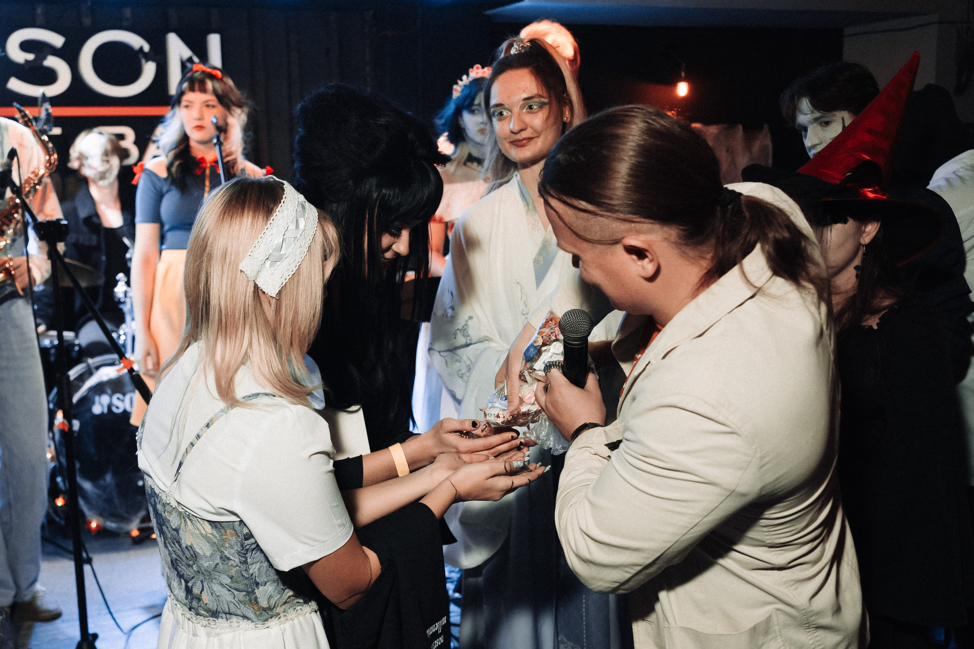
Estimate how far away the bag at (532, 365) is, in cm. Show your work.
Opposite edges: (551, 311), (552, 454)
Actual size ≈ 22.5 cm
Size in the image = √((552 − 551)² + (454 − 311)²) = 143 px
Focal length ≈ 1000 px
Distance = focal length × actual size / size in the image = 1000 × 22.5 / 143 = 157.3 cm
